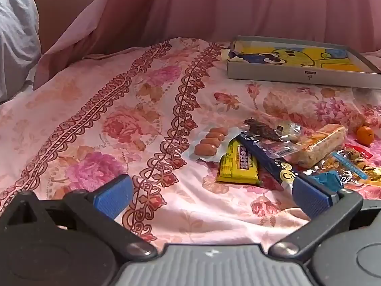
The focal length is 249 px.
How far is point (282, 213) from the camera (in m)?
0.258
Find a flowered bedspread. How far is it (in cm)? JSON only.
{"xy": [93, 118], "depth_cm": 40.1}
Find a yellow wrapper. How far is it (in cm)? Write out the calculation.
Position in the image: (239, 163)
Opposite edges: (220, 160), (257, 162)
Span in the image = √((257 − 220)² + (162 − 160)²) = 37 px
Real span ≈ 5.1 cm
Distance = focal length × real span ÷ span in the image = 249 × 5.1 ÷ 37 = 34.3 cm
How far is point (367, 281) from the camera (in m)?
0.041
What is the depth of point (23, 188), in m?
0.245
